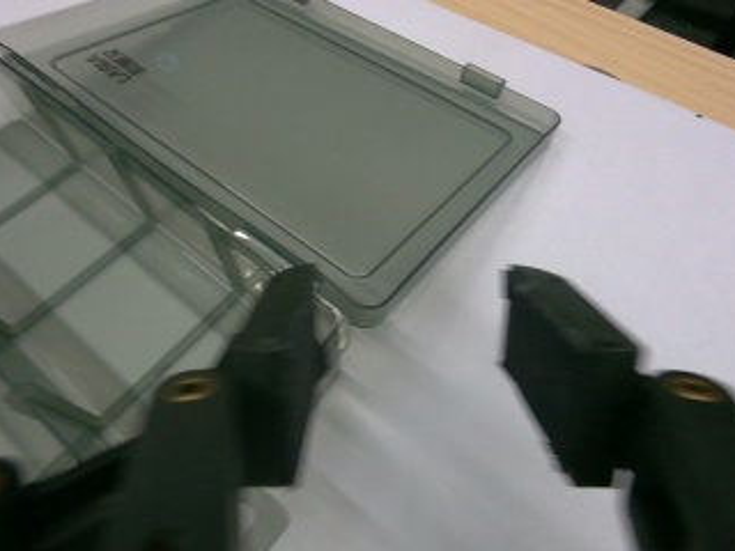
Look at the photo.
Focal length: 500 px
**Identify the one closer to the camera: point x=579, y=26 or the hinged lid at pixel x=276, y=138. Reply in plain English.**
Between point x=579, y=26 and the hinged lid at pixel x=276, y=138, the one closer to the camera is the hinged lid at pixel x=276, y=138.

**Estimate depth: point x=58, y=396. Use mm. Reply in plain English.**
From the viewpoint of this photo, point x=58, y=396 is 159 millimetres away.

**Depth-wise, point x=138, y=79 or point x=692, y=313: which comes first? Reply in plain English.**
Looking at point x=138, y=79 and point x=692, y=313, the camera sits closer to point x=692, y=313.

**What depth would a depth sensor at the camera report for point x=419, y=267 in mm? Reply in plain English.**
The distance between the camera and point x=419, y=267 comes out to 185 millimetres.

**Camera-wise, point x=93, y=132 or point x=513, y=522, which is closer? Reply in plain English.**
Between point x=93, y=132 and point x=513, y=522, the lens is nearest to point x=513, y=522.

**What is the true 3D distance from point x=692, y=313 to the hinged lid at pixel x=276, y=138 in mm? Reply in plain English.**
The Euclidean distance from point x=692, y=313 to the hinged lid at pixel x=276, y=138 measures 176 millimetres.

